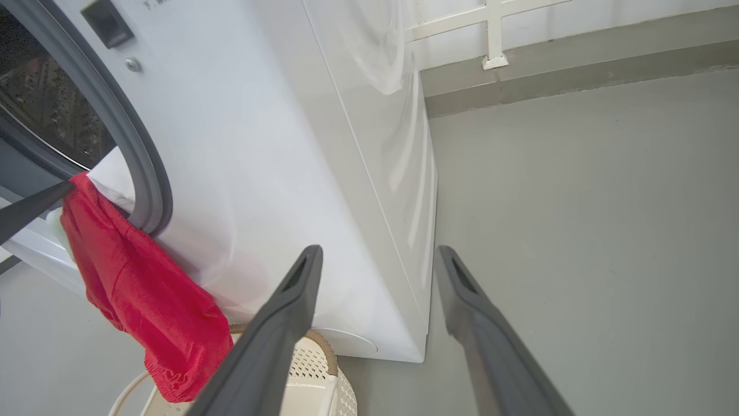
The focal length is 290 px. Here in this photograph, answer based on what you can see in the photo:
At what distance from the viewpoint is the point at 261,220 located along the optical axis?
21.3 centimetres

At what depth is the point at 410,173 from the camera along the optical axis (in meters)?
0.364

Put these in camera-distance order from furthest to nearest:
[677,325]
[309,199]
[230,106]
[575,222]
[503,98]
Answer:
1. [503,98]
2. [575,222]
3. [677,325]
4. [309,199]
5. [230,106]

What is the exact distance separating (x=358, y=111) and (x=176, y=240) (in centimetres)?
24.7

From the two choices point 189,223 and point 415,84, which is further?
point 415,84

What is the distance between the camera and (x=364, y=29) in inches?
9.22

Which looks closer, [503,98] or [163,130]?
[163,130]

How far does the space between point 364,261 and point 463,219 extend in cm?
40.3

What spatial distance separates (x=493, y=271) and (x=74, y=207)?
560 mm

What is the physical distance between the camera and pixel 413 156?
387mm

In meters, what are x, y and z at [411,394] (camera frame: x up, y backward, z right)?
(-0.260, -0.386, 0.060)

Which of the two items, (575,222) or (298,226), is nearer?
(298,226)

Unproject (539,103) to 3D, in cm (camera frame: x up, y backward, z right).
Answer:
(29.3, -76.9, 47.8)

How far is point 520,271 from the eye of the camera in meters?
0.462

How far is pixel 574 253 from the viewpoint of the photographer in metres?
0.453

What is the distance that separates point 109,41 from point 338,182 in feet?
0.497

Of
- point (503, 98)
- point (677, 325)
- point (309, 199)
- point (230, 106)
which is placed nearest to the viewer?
point (230, 106)

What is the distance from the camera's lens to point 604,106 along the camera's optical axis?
67.9 centimetres

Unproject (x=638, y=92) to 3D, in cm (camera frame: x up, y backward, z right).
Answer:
(29.4, -67.6, 68.5)

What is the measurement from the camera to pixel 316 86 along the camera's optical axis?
6.07 inches

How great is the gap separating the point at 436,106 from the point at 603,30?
21.70 inches

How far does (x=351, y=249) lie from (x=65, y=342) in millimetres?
1007

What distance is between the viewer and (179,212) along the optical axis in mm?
265
